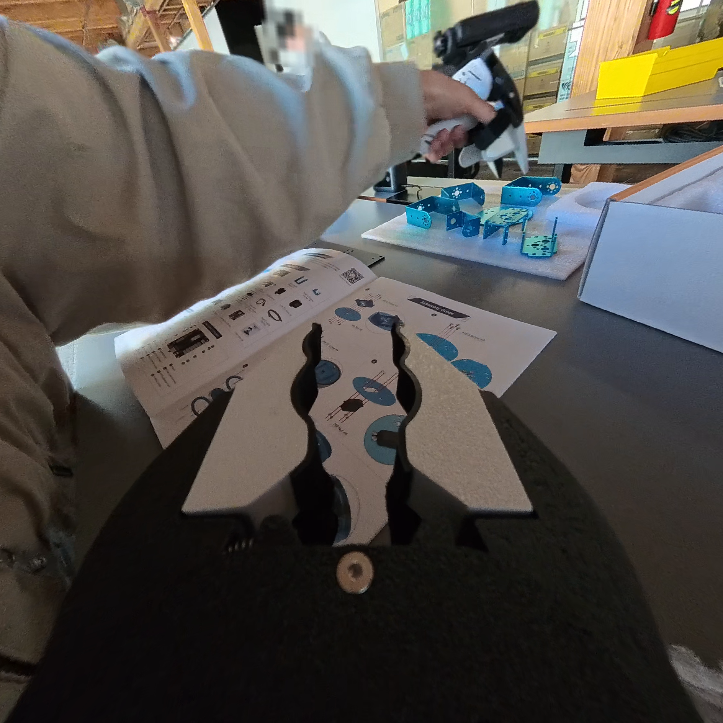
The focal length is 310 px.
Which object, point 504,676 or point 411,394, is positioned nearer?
point 504,676

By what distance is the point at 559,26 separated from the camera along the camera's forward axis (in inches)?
117.49

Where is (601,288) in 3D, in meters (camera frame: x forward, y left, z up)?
(0.266, -0.206, 0.062)

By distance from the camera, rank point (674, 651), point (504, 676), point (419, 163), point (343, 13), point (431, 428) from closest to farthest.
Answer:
point (504, 676), point (431, 428), point (674, 651), point (419, 163), point (343, 13)

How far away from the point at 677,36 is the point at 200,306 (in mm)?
4192

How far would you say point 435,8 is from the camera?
3624 millimetres

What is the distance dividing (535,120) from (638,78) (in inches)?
12.77

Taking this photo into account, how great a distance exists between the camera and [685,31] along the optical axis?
2.449 m

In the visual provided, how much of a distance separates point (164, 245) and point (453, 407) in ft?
0.880

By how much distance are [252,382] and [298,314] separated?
0.836 feet

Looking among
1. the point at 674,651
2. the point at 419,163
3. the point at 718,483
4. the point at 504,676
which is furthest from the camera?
the point at 419,163

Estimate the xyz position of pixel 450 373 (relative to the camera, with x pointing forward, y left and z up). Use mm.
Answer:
(101, -29, -4)

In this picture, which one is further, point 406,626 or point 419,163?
point 419,163

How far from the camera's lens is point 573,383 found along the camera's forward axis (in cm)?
21.8

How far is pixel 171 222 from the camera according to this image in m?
0.245

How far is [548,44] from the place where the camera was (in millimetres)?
3090

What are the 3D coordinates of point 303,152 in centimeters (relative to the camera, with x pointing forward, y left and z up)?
(27.5, 5.2, 18.7)

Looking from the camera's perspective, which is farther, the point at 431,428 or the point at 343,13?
the point at 343,13

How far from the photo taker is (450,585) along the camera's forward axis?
0.158ft

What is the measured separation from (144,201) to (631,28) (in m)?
2.659

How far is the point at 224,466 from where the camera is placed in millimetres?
71

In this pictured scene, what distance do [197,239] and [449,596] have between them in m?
0.294

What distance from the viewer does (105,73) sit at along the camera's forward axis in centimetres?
20.5
